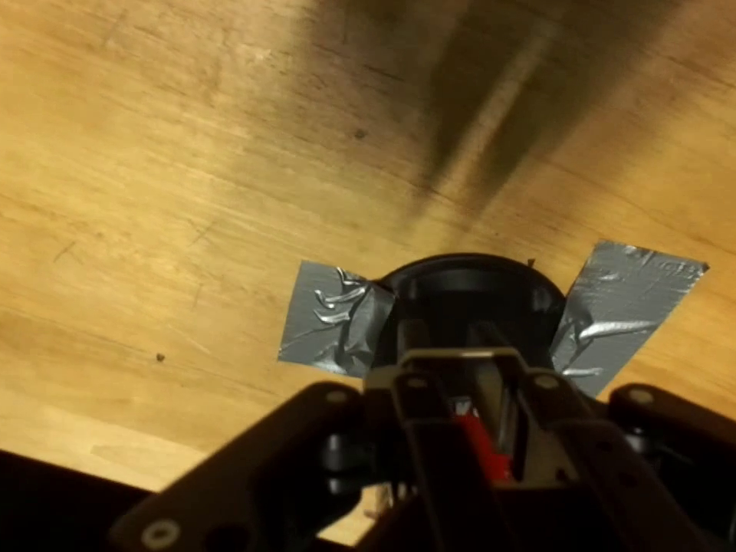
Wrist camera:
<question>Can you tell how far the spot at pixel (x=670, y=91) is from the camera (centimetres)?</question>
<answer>19.3</answer>
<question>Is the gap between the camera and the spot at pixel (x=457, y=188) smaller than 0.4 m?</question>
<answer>Yes.</answer>
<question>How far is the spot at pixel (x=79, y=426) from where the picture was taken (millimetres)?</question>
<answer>344</answer>
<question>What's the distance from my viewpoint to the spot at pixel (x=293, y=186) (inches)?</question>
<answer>8.8</answer>
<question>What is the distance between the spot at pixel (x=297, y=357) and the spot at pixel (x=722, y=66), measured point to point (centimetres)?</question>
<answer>21.4</answer>
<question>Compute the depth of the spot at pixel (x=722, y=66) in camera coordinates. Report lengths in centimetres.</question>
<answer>18.7</answer>
